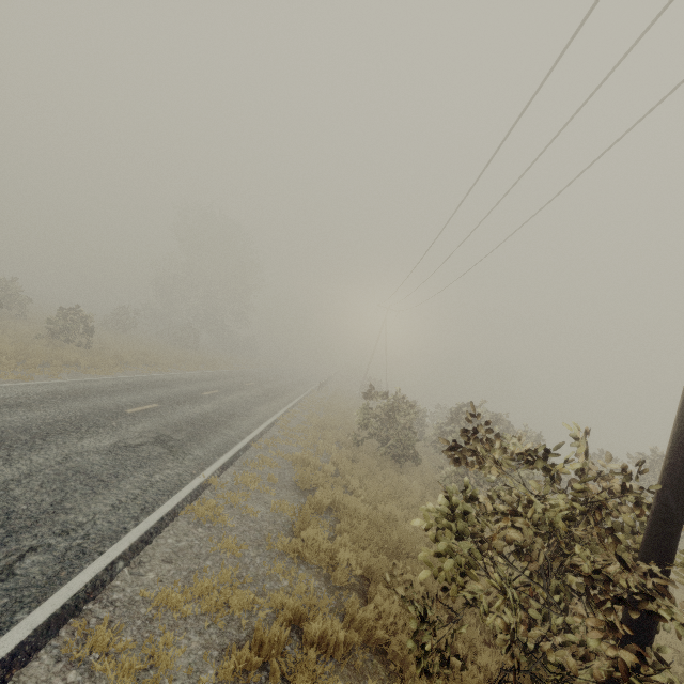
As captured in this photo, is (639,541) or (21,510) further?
(21,510)

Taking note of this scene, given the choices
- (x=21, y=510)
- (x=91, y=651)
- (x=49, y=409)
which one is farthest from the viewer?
(x=49, y=409)

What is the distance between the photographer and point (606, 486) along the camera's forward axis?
4410 mm

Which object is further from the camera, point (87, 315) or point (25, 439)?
point (87, 315)

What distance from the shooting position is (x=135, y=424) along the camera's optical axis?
982 centimetres

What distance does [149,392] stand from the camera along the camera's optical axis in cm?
1395

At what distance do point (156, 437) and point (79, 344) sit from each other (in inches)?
559

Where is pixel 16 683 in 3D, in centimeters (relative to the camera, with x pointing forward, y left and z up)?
(310, 295, -310)

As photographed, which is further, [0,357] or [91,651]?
[0,357]

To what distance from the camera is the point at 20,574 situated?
4.04 metres

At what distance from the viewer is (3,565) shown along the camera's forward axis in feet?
13.3

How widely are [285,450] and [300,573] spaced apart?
689cm

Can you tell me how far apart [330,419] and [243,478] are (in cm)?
947

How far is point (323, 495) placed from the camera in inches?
327

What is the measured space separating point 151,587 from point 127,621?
0.59 m

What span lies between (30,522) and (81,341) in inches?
822

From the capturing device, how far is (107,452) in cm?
763

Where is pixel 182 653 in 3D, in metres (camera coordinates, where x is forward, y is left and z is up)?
(3.86, 1.80, -3.51)

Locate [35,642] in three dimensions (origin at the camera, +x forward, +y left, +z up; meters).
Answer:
(3.44, 3.08, -3.02)

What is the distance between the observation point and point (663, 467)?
3.82 metres

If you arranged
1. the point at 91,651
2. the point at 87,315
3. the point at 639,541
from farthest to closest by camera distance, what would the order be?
the point at 87,315 > the point at 639,541 > the point at 91,651
